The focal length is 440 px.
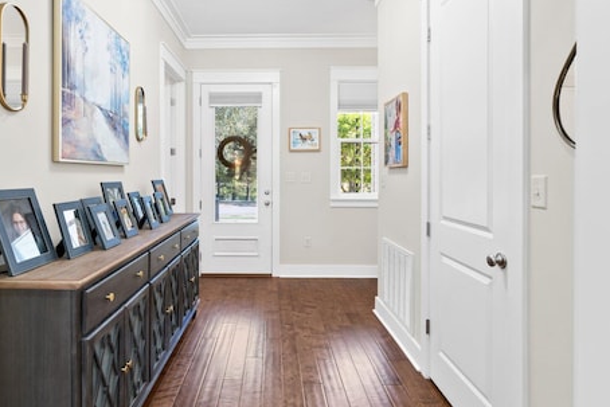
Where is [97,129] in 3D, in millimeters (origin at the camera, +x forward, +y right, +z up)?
(2319, -1156, 411)

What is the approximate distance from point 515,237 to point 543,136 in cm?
38

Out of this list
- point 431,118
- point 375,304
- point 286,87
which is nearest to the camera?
point 431,118

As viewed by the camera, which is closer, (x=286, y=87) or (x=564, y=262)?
(x=564, y=262)

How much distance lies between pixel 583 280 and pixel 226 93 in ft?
14.7

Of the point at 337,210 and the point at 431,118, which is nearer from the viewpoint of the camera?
the point at 431,118

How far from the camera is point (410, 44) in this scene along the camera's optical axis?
9.41 feet

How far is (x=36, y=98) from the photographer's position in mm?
1747

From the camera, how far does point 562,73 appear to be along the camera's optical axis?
140cm

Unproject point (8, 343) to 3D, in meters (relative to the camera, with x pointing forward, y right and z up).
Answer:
(1.33, -0.94, -0.44)

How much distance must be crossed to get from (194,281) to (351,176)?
243 cm

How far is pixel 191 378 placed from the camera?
2.53 m

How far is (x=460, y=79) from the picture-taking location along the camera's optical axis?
7.07ft

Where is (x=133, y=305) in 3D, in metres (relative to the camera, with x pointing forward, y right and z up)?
(1.92, -0.77, -0.45)

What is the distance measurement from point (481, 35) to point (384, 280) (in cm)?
211

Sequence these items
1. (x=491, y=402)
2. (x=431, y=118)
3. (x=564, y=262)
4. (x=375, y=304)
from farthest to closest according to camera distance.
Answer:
(x=375, y=304) > (x=431, y=118) > (x=491, y=402) > (x=564, y=262)

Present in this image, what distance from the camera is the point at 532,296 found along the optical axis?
162 cm

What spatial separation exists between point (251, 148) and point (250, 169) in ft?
0.81

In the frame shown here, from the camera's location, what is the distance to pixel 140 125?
10.2 ft

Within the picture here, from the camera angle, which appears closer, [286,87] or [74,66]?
[74,66]

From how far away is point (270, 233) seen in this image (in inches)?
198

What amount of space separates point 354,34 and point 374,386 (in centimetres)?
372

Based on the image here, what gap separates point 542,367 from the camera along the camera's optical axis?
5.18ft
